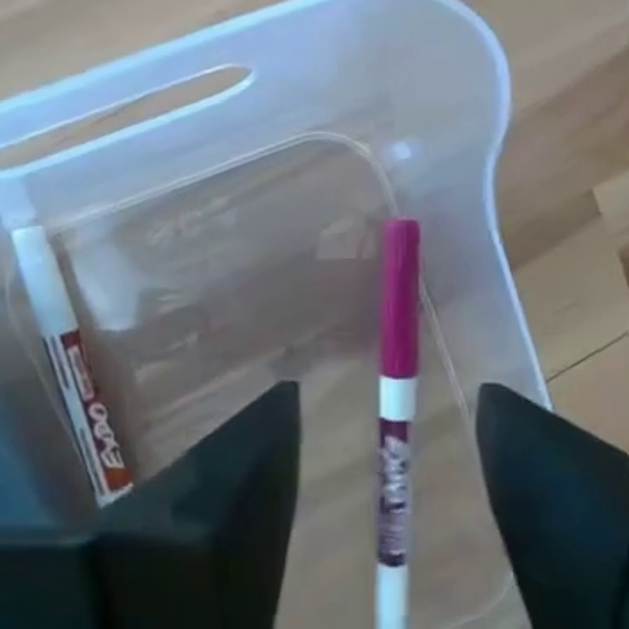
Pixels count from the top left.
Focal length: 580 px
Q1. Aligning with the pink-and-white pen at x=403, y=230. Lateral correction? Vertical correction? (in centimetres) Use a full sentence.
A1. The alignment correction needed for the pink-and-white pen at x=403, y=230 in the end effector's frame is 0.6 centimetres to the right and 2.1 centimetres up.

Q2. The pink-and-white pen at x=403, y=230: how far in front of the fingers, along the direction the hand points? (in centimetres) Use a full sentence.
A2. The fingertips would come level with the pink-and-white pen at x=403, y=230 after a forward move of 6.7 centimetres.

